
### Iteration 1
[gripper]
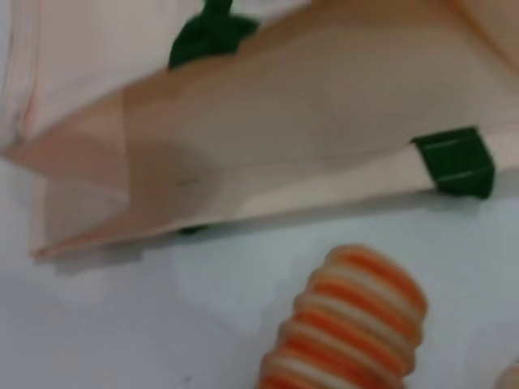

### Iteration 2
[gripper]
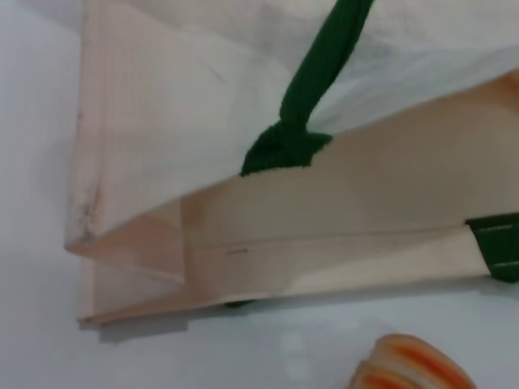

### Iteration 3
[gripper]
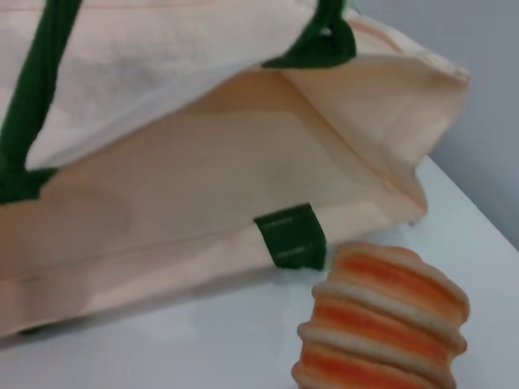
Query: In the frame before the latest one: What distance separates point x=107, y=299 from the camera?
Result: 22.5 cm.
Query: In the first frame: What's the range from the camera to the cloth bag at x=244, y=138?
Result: 27.9 cm.
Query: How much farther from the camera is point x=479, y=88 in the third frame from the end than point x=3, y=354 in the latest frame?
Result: 6.3 cm.
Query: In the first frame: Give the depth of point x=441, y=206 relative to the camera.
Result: 28.7 cm.
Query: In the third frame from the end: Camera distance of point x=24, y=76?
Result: 18.3 cm.
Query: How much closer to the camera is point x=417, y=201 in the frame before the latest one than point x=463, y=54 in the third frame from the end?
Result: 4.4 cm.
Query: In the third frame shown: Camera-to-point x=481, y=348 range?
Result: 31.3 cm.
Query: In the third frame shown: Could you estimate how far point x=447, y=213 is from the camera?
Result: 37.0 cm.
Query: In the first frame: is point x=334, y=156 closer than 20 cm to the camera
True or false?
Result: False.
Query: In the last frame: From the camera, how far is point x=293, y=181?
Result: 34.1 cm.
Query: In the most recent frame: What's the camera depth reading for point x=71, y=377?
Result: 25.6 cm.
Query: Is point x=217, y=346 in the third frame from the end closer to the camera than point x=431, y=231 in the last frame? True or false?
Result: True.
